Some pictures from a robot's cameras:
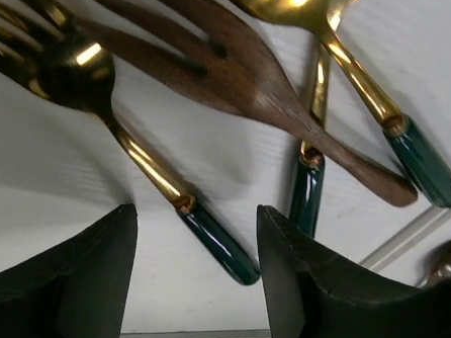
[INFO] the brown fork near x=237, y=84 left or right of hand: right
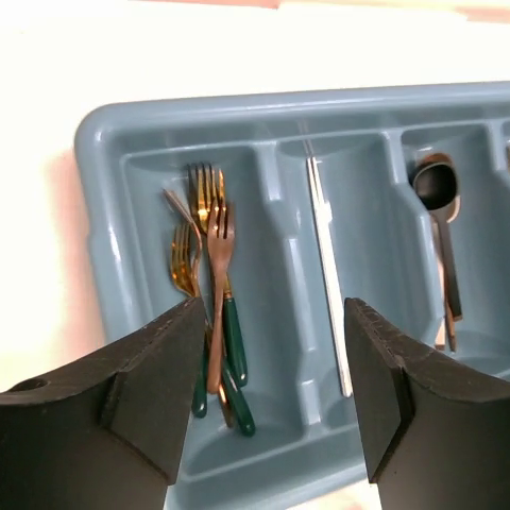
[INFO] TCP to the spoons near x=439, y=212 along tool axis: 0.20 meters
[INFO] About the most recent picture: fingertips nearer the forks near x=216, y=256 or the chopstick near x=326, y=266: the forks
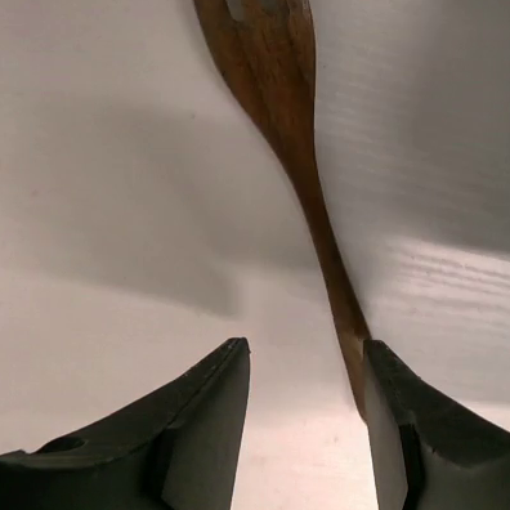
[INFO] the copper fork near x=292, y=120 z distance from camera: 0.13 meters
